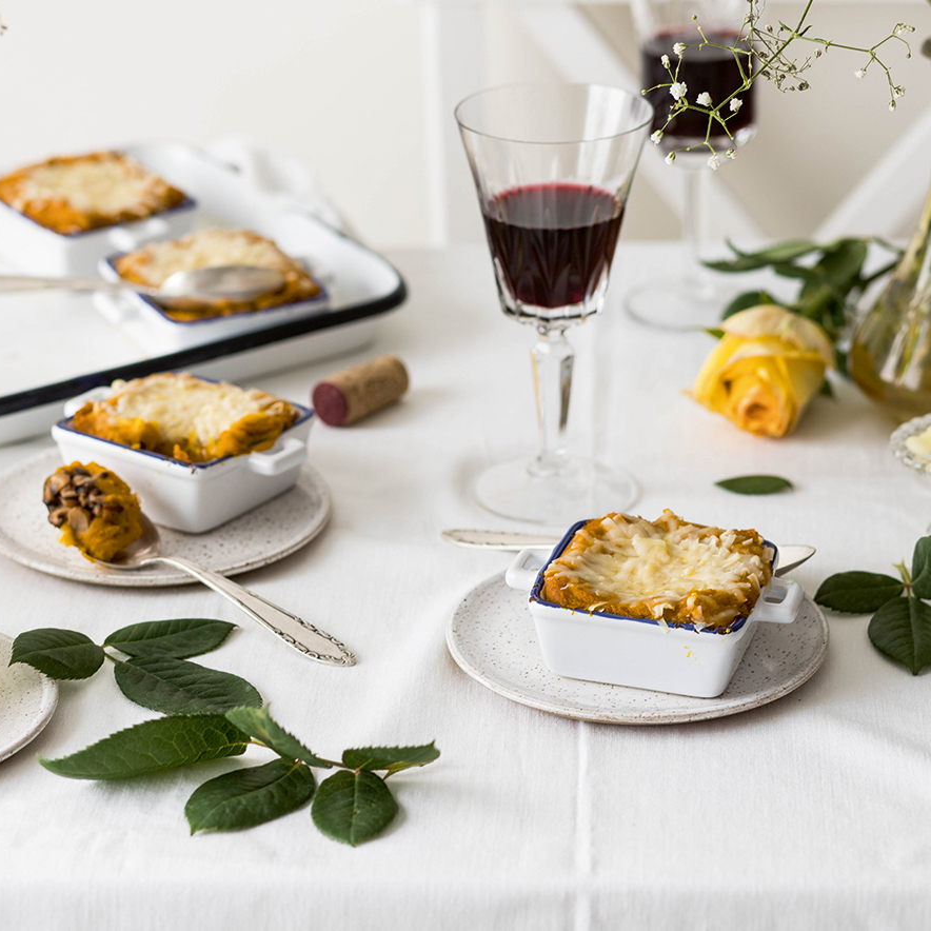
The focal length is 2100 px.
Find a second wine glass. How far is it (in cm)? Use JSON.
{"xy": [553, 260], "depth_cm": 91.5}
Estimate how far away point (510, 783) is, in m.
0.753
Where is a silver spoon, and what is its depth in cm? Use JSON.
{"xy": [540, 539], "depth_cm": 89.4}
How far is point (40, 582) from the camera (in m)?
0.882
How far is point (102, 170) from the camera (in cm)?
128.9
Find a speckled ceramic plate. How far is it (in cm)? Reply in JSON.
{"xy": [532, 685], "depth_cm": 79.1}
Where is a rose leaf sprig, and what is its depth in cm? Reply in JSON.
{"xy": [216, 734], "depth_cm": 76.2}
